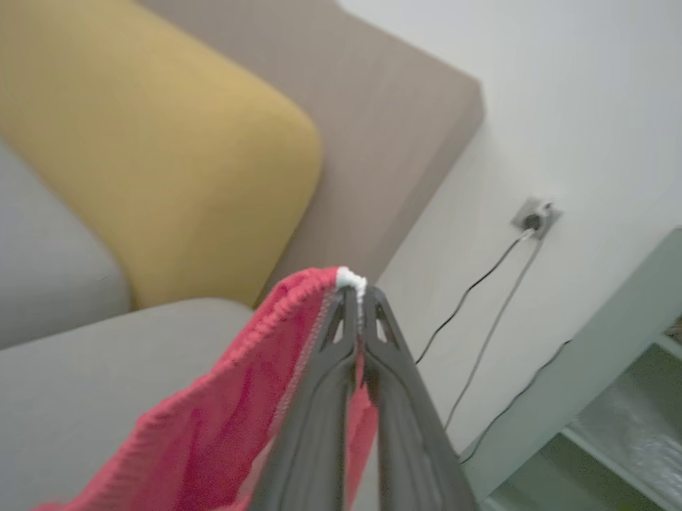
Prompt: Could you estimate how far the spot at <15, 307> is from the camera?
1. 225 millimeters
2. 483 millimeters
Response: 2.

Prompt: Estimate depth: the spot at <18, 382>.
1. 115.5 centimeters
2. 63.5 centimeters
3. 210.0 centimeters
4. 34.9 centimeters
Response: 4.

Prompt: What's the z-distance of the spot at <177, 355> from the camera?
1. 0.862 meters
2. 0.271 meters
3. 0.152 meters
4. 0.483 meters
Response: 4.

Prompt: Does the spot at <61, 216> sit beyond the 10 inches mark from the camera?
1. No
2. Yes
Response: 2.

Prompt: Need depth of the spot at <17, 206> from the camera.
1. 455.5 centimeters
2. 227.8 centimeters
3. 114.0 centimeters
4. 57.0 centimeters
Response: 4.

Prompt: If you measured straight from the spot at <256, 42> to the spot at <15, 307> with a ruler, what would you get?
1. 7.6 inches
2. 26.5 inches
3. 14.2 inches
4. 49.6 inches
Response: 2.

